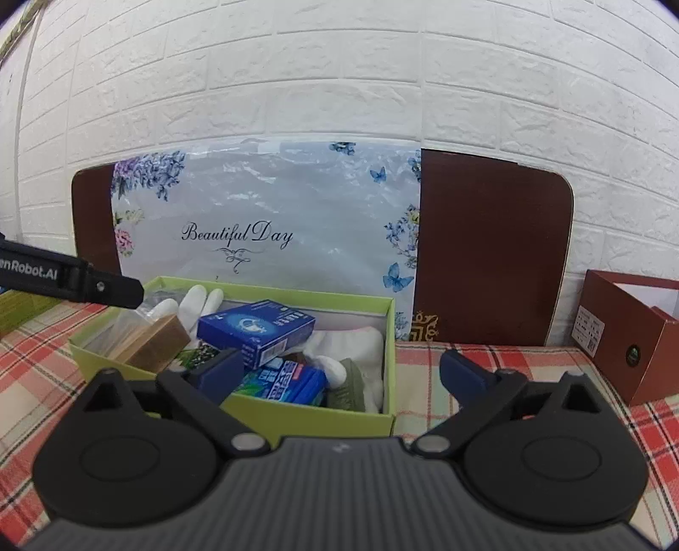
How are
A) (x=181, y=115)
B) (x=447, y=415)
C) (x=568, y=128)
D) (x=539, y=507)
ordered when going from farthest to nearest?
1. (x=181, y=115)
2. (x=568, y=128)
3. (x=447, y=415)
4. (x=539, y=507)

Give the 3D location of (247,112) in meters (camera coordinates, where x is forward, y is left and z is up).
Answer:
(0.374, 0.124, 0.218)

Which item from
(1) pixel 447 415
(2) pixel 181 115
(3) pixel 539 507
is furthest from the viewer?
(2) pixel 181 115

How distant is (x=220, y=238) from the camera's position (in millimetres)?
407

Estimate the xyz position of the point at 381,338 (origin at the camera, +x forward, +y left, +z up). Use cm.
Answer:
(29.6, -4.0, -6.1)

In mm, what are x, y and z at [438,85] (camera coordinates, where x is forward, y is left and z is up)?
(327, -123, 234)

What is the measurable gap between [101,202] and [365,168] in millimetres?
459

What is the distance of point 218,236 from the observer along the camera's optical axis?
406 millimetres

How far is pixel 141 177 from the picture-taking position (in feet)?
1.314

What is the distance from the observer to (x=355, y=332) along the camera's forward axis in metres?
0.306

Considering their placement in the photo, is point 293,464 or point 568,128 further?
point 568,128

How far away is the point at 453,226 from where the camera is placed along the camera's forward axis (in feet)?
1.171

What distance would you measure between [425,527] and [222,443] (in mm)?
42

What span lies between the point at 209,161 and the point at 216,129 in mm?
53

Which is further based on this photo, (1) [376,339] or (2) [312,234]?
(2) [312,234]

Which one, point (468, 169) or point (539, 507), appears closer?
point (539, 507)

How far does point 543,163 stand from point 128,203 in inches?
24.07

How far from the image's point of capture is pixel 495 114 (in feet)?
1.064

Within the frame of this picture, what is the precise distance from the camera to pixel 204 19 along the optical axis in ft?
1.088

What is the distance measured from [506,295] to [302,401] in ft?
0.994

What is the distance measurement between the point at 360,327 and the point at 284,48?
368 mm

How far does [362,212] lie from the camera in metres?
0.368

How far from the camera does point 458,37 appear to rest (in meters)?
0.299
